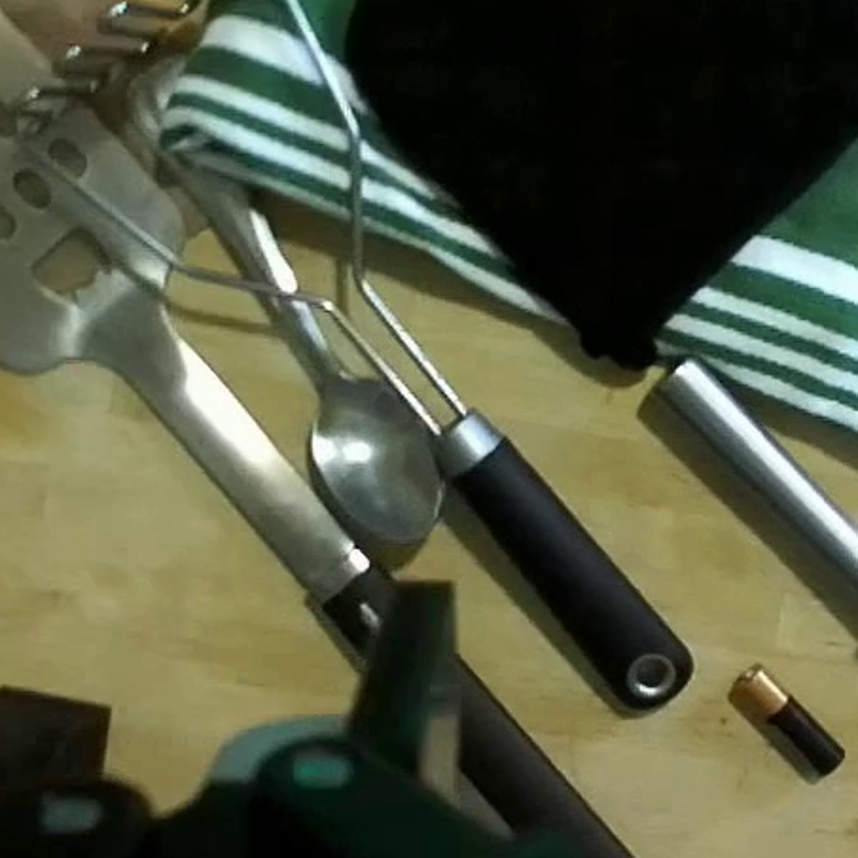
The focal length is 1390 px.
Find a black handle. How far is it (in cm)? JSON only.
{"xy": [639, 660], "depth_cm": 51.2}
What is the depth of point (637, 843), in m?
0.539
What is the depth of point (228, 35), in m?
0.480
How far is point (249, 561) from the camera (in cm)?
52.2
